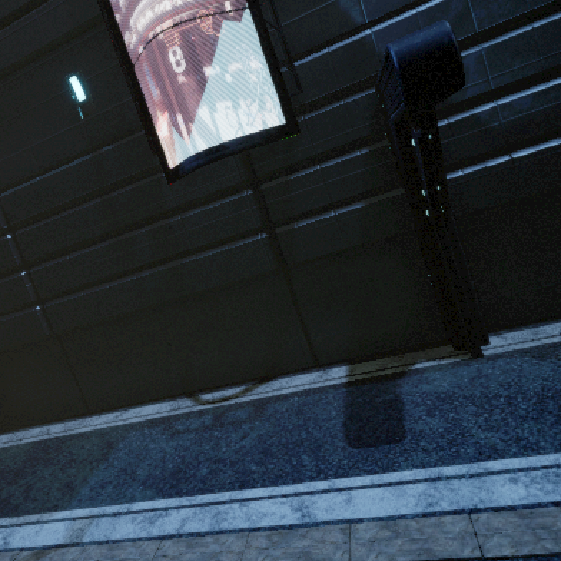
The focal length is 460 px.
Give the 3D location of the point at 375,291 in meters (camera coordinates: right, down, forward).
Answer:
(1.80, 0.19, 9.41)

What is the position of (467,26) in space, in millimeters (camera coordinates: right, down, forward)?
(2982, -4166, 7855)

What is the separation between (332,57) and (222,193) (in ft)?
10.6

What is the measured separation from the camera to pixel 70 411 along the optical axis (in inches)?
448

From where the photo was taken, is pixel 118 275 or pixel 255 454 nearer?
pixel 255 454

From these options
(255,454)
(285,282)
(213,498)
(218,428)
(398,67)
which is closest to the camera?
(398,67)

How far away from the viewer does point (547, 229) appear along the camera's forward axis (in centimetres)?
870

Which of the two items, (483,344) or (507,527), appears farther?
(483,344)

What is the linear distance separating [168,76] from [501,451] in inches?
330

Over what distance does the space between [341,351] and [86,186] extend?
6.53m

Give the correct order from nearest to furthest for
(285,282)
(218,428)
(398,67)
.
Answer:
(398,67) < (218,428) < (285,282)

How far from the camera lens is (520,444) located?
20.1 ft

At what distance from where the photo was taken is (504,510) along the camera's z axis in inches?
208

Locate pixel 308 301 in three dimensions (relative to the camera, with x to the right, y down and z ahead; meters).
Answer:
(0.51, 0.41, 9.67)

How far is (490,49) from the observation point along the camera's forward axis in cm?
790

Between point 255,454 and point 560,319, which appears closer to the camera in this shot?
point 255,454

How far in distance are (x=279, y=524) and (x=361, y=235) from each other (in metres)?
5.19

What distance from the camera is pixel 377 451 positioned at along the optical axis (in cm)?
674

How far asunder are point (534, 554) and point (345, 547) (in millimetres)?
1736

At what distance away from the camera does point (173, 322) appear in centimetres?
1028

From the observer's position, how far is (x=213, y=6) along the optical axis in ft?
27.7

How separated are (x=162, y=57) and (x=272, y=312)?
5704 mm

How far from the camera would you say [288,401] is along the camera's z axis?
8938mm
